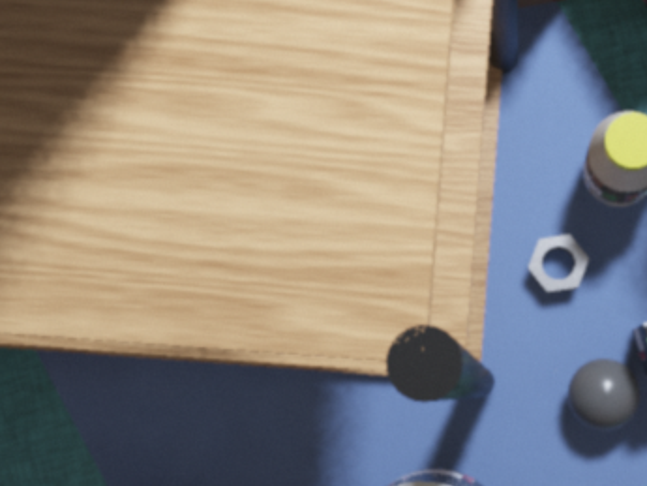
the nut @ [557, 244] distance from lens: 31.9 inches
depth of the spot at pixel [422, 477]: 28.7 inches
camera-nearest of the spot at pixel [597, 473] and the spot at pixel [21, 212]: the spot at pixel [21, 212]
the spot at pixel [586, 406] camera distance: 30.6 inches
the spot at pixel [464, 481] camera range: 30.0 inches
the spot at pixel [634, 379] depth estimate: 30.9 inches
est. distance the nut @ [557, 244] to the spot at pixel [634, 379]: 3.7 inches
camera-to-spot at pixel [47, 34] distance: 13.6 inches
